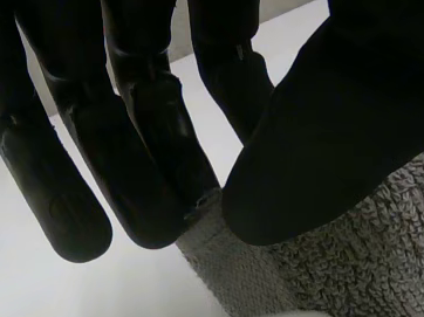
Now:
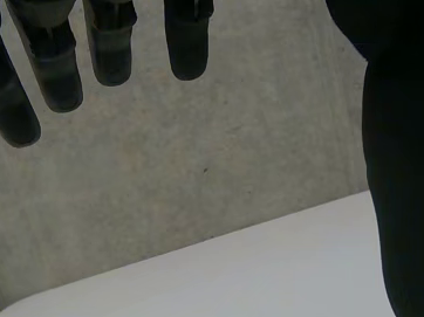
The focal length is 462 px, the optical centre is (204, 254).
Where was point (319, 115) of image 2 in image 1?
out of view
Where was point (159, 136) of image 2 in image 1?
out of view
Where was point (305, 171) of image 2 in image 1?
out of view
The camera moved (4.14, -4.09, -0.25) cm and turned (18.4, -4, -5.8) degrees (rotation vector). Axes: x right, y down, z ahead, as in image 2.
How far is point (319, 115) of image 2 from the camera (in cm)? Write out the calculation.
Same point in image 1: out of view, so can't triangulate
Depth ≈ 65.4 cm
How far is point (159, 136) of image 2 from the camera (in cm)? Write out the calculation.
Same point in image 1: out of view, so can't triangulate
Depth ≈ 64.5 cm
